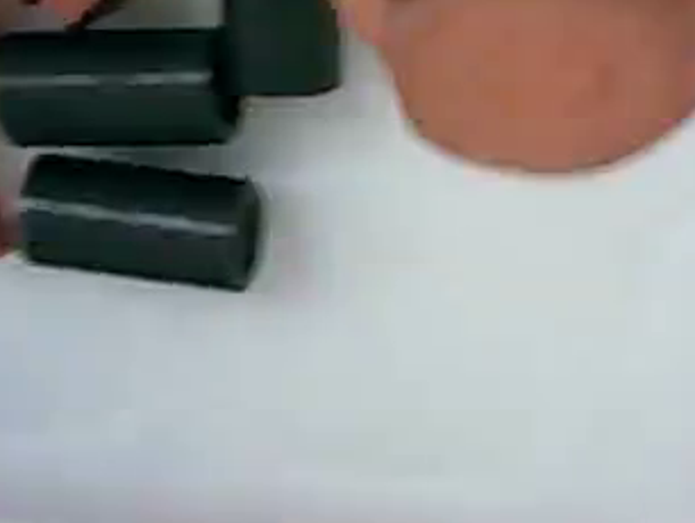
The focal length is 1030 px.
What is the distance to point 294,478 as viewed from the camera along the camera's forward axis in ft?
1.026

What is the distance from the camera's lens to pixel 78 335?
0.301 m

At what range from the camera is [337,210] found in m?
0.320

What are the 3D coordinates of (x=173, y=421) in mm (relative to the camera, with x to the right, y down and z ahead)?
(-51, 47, 305)

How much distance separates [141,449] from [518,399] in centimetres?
11.7

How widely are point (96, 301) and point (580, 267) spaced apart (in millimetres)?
151

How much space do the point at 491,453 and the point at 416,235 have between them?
0.070 m

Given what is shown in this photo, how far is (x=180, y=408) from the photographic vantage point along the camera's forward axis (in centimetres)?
30.6

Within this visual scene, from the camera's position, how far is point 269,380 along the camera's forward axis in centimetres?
31.4

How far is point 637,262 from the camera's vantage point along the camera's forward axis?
33.7 centimetres

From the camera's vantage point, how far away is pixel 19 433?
0.964ft

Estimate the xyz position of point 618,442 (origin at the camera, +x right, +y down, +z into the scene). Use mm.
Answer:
(84, 56, 338)

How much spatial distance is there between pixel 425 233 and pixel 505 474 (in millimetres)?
77

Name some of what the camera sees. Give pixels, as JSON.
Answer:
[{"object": "sleeves", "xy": [137, 221]}]

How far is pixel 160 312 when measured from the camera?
0.307 metres
